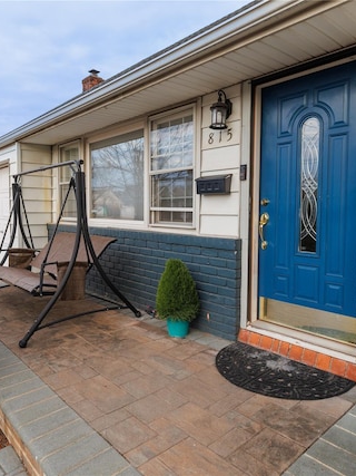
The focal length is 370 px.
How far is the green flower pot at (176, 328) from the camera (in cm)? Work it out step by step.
Opposite edges: (166, 328), (189, 328)
Real span ~ 20.0 cm
Span in the image = 189 - 166 = 23 px
Depth = focal length * real span / span in the image = 370 * 20.0 / 23 = 321.7 cm
